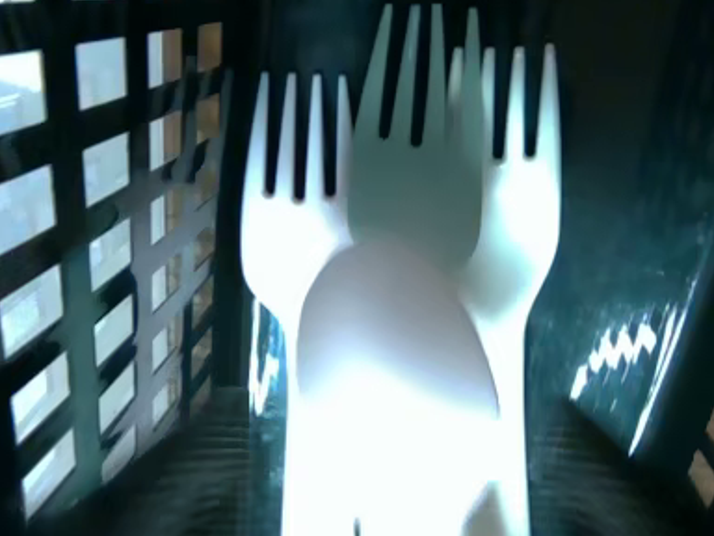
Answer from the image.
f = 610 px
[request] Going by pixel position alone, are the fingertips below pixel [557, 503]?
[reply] no
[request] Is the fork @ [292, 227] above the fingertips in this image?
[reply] yes
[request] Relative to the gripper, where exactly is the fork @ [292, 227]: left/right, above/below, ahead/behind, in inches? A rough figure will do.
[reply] left: 1, then up: 1, then forward: 1
